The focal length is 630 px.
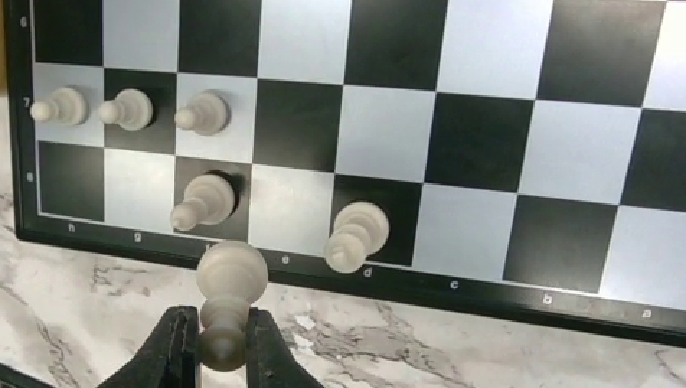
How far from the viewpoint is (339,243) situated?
194 mm

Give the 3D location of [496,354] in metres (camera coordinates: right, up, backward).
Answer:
(0.059, -0.063, -0.253)

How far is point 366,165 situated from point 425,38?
47 millimetres

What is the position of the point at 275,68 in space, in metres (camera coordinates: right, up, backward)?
(-0.025, 0.045, -0.227)

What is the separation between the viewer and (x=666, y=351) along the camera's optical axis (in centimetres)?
24.3

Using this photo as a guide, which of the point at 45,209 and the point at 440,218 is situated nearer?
the point at 440,218

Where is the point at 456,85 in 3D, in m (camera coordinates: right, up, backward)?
(0.036, 0.036, -0.220)

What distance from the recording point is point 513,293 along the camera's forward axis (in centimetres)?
23.1

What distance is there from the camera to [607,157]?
0.218 meters

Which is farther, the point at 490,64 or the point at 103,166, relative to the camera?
the point at 103,166

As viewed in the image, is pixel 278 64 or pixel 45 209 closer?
pixel 278 64

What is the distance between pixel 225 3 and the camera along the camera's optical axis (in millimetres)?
225

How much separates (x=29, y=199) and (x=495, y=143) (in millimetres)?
189

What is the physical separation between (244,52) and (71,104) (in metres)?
0.073

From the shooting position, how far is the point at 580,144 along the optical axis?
0.716ft

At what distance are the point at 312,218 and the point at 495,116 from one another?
0.237ft

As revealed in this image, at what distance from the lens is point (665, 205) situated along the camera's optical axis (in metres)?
0.218

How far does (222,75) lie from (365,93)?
5.3 cm

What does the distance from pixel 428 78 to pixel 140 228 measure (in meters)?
0.126

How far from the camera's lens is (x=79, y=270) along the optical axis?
276 millimetres

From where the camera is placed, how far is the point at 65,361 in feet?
0.943
